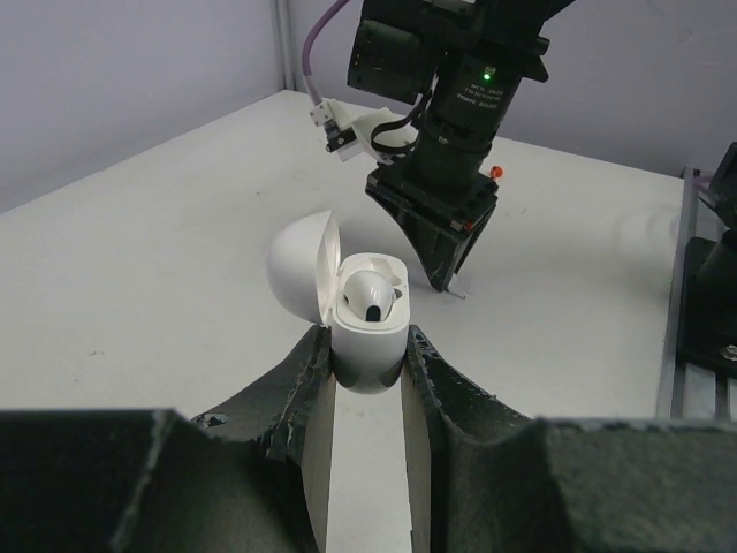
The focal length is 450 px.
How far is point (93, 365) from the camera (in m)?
0.363
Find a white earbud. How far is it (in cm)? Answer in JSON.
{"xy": [366, 290], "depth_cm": 11.6}
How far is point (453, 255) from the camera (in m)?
0.390
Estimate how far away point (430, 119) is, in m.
0.336
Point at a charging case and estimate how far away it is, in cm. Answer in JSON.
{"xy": [308, 275], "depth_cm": 11.4}
